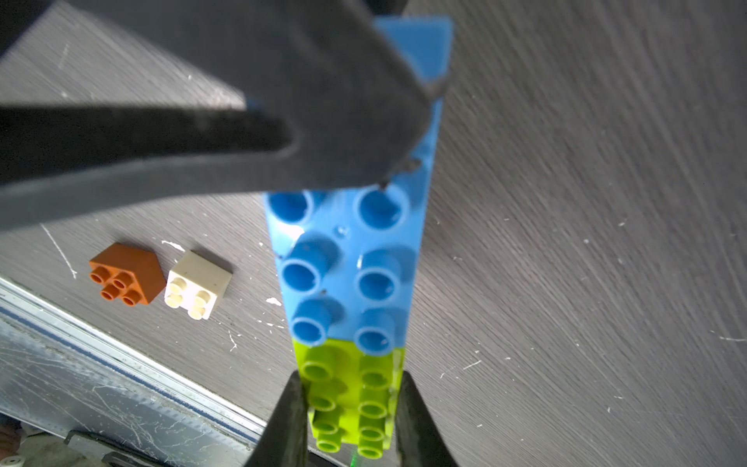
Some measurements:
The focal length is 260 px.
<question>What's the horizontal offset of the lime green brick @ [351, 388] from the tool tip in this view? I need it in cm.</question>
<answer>left 0.9 cm</answer>
